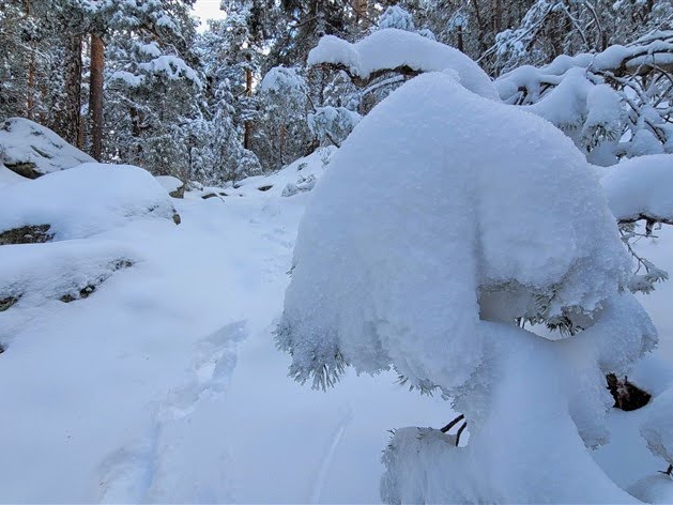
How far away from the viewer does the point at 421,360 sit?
3.59ft

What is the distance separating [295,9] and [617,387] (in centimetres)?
1103

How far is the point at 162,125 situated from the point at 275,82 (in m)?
8.95

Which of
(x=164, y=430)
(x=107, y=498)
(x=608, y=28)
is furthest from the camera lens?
(x=608, y=28)

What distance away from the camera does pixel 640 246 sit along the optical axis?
4.93 metres

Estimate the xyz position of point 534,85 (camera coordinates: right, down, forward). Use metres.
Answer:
(1.70, -1.45, 3.35)

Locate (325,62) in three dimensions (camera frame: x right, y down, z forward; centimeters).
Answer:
(-7, -112, 218)

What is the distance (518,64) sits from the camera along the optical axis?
5.23m

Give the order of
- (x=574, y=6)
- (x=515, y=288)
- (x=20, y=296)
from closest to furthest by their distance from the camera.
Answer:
(x=515, y=288)
(x=20, y=296)
(x=574, y=6)

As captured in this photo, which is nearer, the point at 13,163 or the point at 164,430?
the point at 164,430

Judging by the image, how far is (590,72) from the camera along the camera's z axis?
3.10 m

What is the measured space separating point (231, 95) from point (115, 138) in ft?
19.8

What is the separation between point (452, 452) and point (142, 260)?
15.5ft

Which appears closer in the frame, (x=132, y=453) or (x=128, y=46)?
(x=132, y=453)

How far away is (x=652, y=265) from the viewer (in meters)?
2.59

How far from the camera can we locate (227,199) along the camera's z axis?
1051 centimetres

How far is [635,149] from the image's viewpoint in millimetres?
2751

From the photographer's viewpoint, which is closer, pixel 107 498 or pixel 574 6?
pixel 107 498

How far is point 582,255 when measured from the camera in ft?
3.70

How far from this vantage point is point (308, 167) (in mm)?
14156

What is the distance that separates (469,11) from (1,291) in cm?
1026

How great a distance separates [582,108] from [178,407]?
12.8 feet

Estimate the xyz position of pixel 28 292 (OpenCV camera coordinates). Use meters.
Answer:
(-3.17, 0.41, 3.54)
